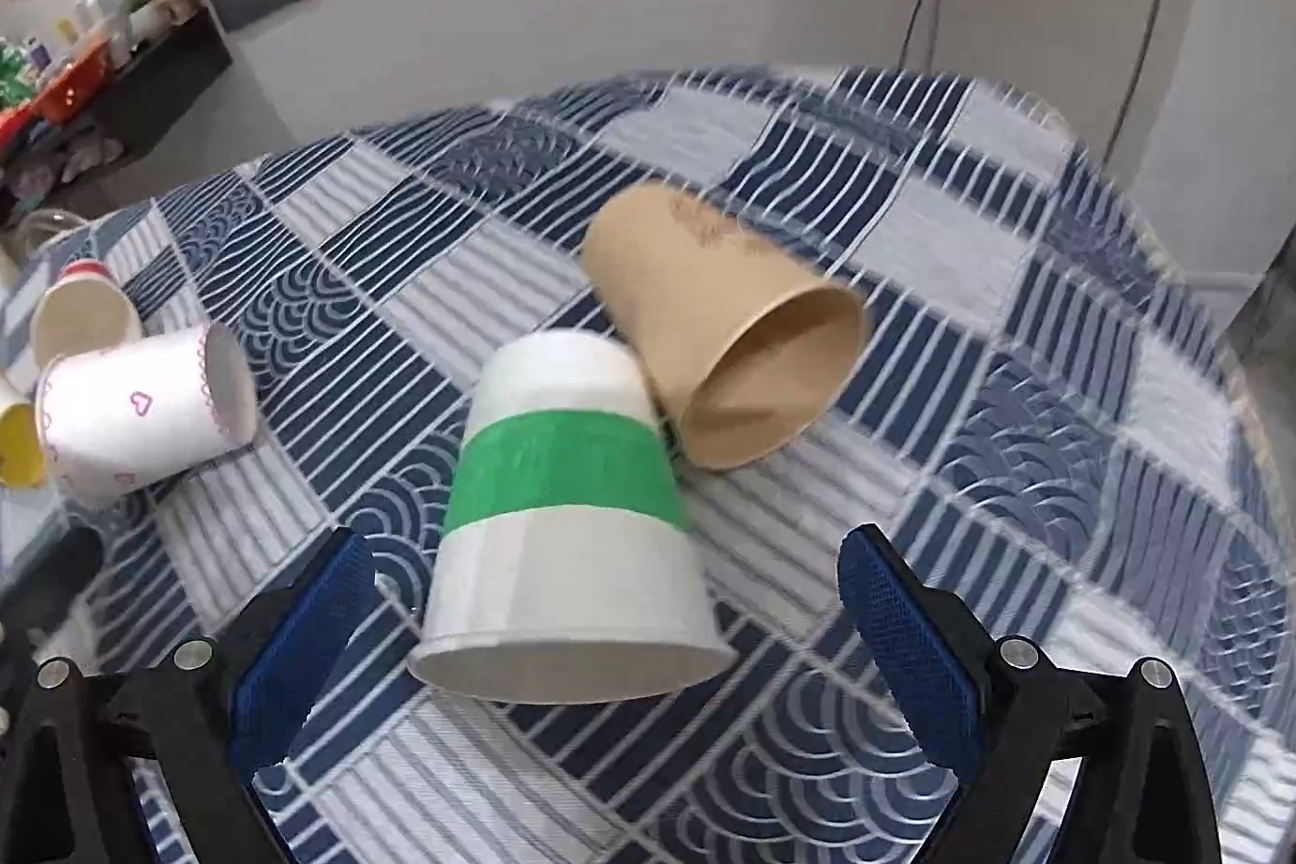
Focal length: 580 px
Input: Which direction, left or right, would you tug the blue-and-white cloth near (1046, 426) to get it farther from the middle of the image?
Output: Right.
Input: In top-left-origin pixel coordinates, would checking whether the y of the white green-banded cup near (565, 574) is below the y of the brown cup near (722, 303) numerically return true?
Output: No.
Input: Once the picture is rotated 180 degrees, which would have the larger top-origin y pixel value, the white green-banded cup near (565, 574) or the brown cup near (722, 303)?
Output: The brown cup.
